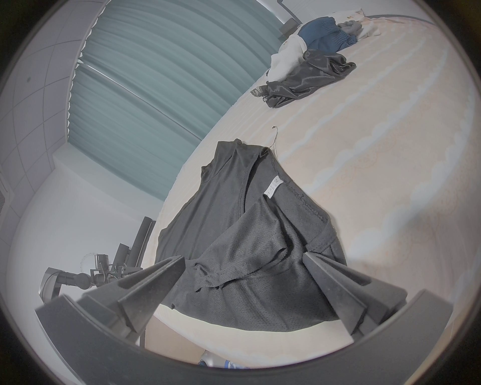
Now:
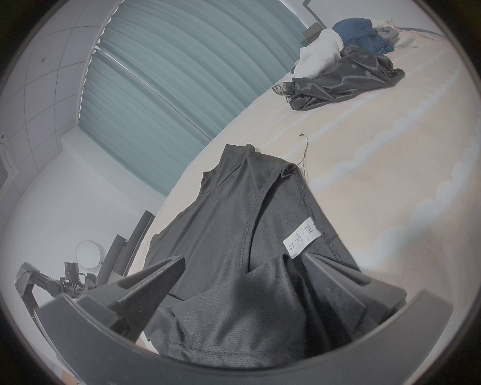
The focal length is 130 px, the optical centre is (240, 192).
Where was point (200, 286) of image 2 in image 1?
[212, 242]
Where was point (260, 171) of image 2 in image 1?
[246, 156]
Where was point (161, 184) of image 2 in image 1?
[157, 189]
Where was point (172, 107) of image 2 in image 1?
[160, 112]
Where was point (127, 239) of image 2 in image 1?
[130, 247]
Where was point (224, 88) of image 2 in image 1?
[209, 89]
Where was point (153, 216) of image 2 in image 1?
[153, 221]
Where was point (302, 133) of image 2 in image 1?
[274, 125]
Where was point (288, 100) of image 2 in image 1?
[265, 100]
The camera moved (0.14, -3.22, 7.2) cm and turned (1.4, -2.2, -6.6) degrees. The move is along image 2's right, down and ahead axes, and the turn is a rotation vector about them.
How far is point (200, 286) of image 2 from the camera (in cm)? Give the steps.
Same point in image 1: (212, 242)
Lens distortion: too large to triangulate
Depth by eye: about 13.6 cm
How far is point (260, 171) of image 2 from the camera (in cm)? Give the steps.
Same point in image 1: (246, 156)
Lens distortion: small
With the camera's turn undone = (246, 156) rotated by (-1.4, 2.2, 6.6) degrees = (255, 160)
Disparity in y = 160 - 171 = -11 px
Pixels from centre = 160 - 192 = -32 px
Depth = (focal length * move down - pixels from centre * move ahead) / disparity = (130 * (-3.22) - (-32) * 7.2) / (-11) = (-418.6 - (-230.4)) / (-11) = -188.2 / (-11) = 17.1 cm
